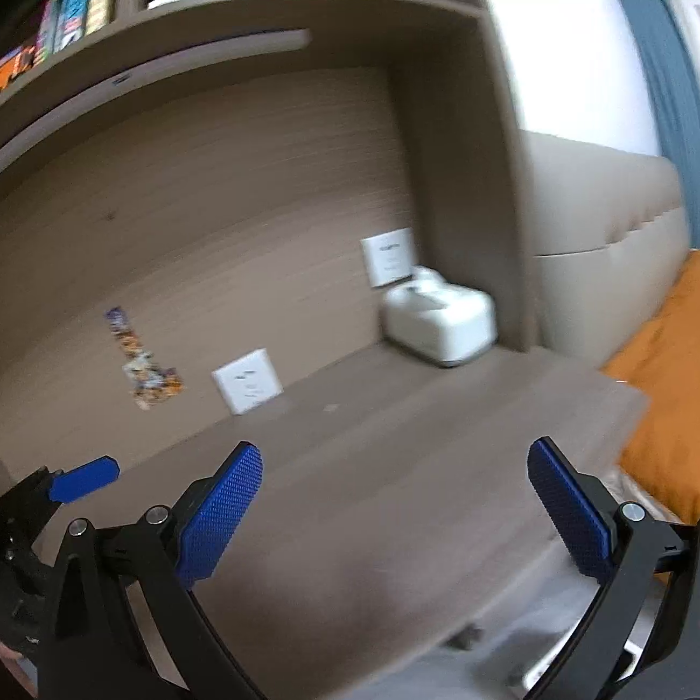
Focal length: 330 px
the white tissue box @ (445, 322) width estimate (cm) ... 12
the white tissue box @ (445, 322) longest visible dimension (cm) ... 19
sensor-to-white tissue box @ (445, 322) distance (cm) ... 45
